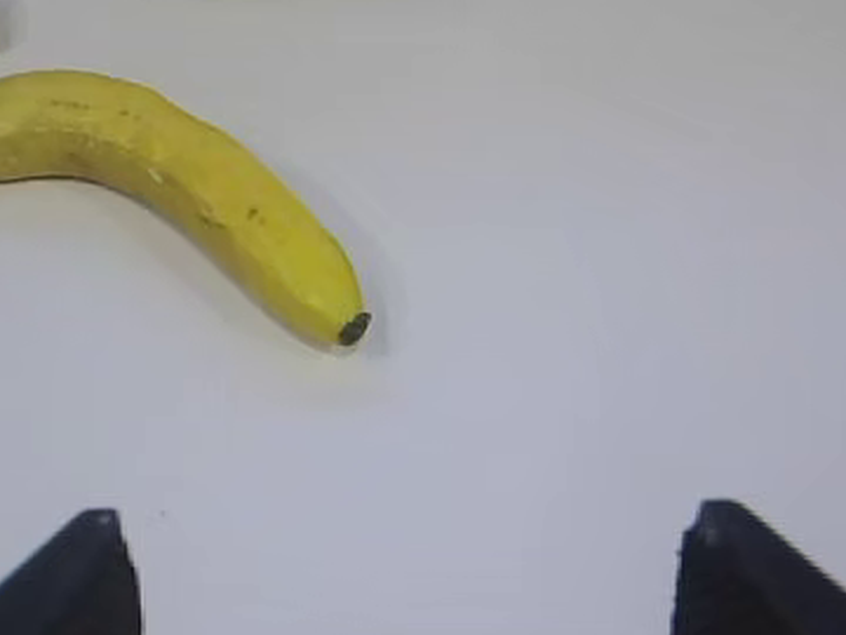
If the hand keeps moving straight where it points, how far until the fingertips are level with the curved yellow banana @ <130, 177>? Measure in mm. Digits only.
312
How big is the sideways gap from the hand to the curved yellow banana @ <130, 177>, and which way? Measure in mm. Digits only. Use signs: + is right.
-95
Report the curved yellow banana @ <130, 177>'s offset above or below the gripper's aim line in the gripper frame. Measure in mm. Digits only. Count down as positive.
64
